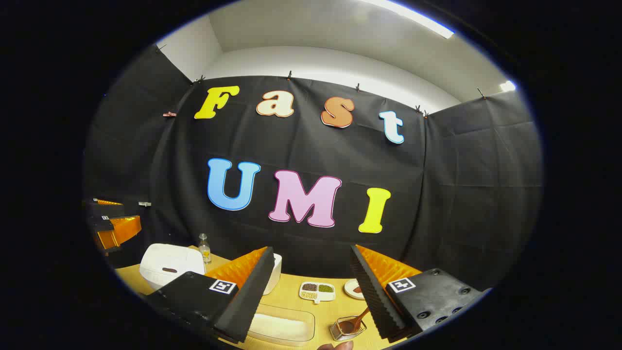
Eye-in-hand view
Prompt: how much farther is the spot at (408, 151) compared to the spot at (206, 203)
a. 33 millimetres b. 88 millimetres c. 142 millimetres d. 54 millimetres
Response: c

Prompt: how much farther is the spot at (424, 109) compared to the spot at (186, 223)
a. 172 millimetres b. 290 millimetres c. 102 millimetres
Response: b

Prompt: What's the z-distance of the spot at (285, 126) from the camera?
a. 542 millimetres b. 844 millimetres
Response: b

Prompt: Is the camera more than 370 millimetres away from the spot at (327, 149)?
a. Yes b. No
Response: a

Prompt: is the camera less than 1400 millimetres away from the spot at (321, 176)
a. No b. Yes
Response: b

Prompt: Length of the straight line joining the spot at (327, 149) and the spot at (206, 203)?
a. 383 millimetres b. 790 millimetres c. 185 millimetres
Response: b

